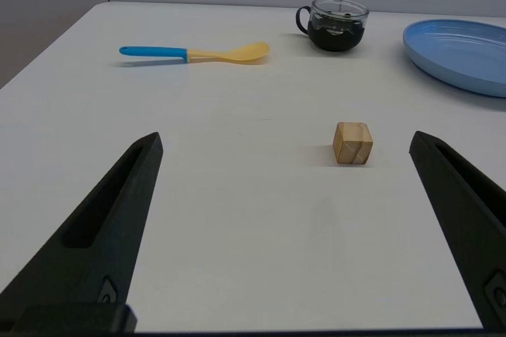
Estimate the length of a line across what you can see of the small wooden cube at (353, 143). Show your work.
True size: about 3.5 cm
Edges: (353, 122), (353, 163)
Size in the image = 163 - 122 = 41 px
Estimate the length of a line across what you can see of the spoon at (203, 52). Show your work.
True size: about 16.6 cm
Edges: (128, 55), (268, 51)
Size in the image = sqrt((268 - 128)^2 + (55 - 51)^2) = 140 px
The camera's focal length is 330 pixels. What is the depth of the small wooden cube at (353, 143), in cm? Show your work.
Depth = focal length * true size / size in the image = 330 * 3.5 / 41 = 28.2 cm
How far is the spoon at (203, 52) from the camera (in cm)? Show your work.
Depth = focal length * true size / size in the image = 330 * 16.6 / 140 = 39.1 cm
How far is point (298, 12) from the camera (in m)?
0.462
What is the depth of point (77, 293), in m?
0.063
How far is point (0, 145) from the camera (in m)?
0.275
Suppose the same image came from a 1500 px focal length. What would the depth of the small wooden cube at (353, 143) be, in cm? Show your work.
Depth = focal length * true size / size in the image = 1500 * 3.5 / 41 = 128.0 cm
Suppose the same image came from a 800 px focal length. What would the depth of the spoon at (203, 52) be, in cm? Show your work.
Depth = focal length * true size / size in the image = 800 * 16.6 / 140 = 94.9 cm
